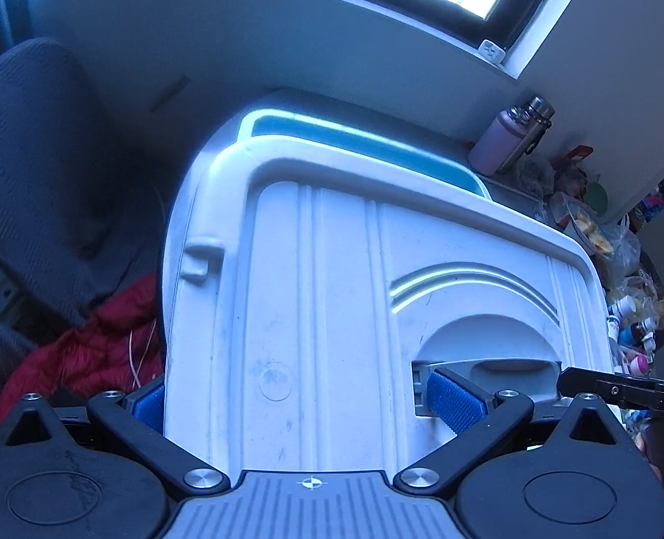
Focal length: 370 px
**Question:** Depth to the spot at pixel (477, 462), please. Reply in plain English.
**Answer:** Looks like 6.7cm.

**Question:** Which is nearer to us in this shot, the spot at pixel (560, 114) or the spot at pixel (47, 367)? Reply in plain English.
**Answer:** The spot at pixel (47, 367) is closer.

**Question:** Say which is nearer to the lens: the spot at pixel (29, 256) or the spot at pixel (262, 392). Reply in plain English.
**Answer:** Should be the spot at pixel (262, 392).

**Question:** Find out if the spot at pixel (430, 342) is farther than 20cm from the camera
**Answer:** no

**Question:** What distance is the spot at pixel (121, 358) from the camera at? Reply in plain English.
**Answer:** The spot at pixel (121, 358) sits about 54.8cm away.

